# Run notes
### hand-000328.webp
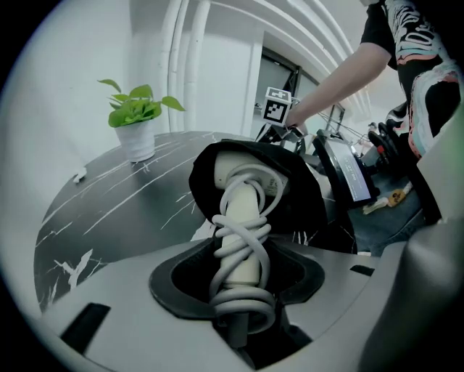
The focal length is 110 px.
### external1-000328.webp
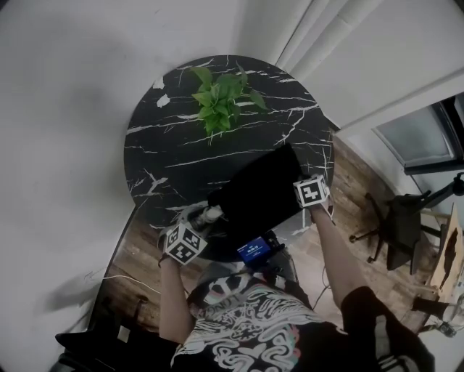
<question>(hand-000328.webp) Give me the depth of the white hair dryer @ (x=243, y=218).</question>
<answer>0.104 m.</answer>
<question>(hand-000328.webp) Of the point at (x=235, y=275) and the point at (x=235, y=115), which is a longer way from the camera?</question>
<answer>The point at (x=235, y=115).</answer>
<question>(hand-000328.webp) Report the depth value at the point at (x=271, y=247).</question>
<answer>0.090 m.</answer>
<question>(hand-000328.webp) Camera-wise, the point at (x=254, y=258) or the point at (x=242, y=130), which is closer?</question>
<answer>The point at (x=254, y=258).</answer>
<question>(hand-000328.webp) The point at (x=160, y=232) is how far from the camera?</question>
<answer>0.108 m.</answer>
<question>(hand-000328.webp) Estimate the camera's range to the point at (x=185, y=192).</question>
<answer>0.167 m.</answer>
